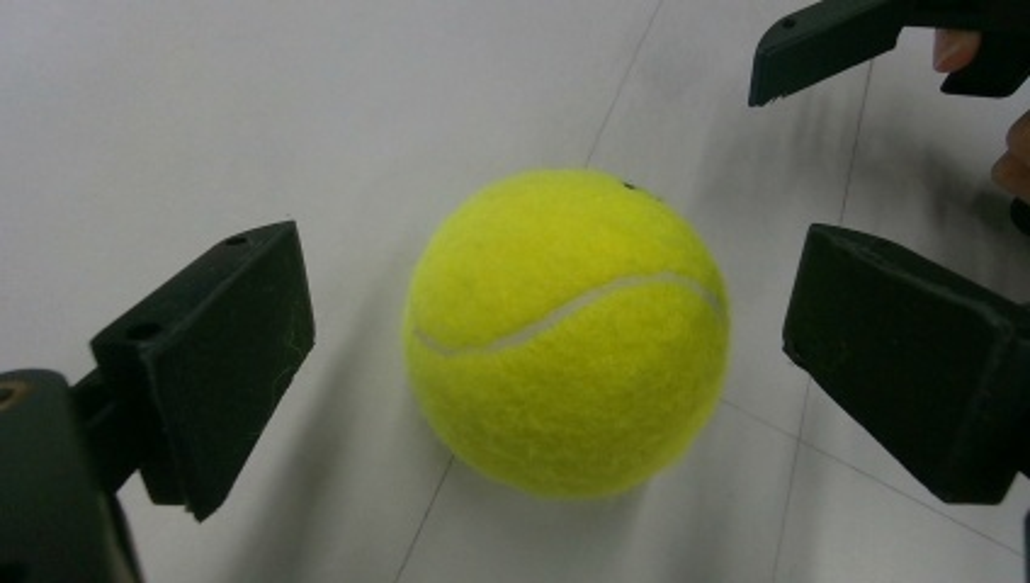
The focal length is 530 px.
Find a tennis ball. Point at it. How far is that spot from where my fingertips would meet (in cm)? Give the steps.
Where the fingertips would meet: pixel (538, 268), depth ≈ 10.8 cm
Tennis ball: pixel (567, 319), depth ≈ 8.1 cm
Forward = object depth - fingertip depth = 8.1 - 10.8 = -2.7 cm
Right of the fingertips ≈ 0.3 cm
Down from the fingertips ≈ 0.9 cm
Straight-line distance = √(forward² + right² + down²) = √((-2.7)² + 0.3² + 0.9²) = 2.9 cm
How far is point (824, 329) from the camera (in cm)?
8.6
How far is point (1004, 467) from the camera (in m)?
0.065
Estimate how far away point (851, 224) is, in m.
0.192
